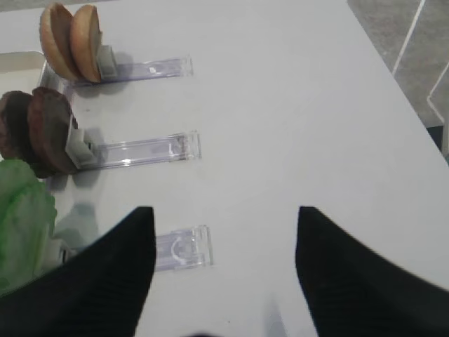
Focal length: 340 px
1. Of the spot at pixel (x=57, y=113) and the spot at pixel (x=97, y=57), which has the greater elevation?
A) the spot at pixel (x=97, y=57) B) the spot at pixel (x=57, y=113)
B) the spot at pixel (x=57, y=113)
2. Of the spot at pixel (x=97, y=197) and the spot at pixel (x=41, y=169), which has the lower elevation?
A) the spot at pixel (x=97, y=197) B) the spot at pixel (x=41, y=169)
A) the spot at pixel (x=97, y=197)
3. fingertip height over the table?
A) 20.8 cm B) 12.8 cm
A) 20.8 cm
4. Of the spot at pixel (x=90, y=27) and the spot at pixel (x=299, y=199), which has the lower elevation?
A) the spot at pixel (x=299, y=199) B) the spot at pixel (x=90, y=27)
A) the spot at pixel (x=299, y=199)
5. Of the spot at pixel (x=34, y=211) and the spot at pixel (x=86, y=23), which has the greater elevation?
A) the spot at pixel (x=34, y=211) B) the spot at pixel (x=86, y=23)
B) the spot at pixel (x=86, y=23)
